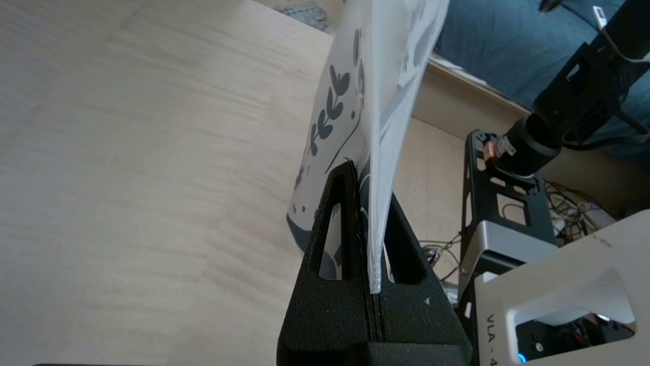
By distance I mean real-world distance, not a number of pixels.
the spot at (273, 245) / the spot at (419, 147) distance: 135.6 centimeters
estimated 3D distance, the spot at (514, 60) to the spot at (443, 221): 62.8 centimeters
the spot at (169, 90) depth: 26.5 centimeters
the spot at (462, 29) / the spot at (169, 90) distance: 118.9 centimeters
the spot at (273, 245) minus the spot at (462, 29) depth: -96.7 centimeters
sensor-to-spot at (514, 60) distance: 123.0 centimeters
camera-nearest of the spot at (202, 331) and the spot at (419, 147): the spot at (202, 331)
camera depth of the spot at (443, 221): 131.3 centimeters
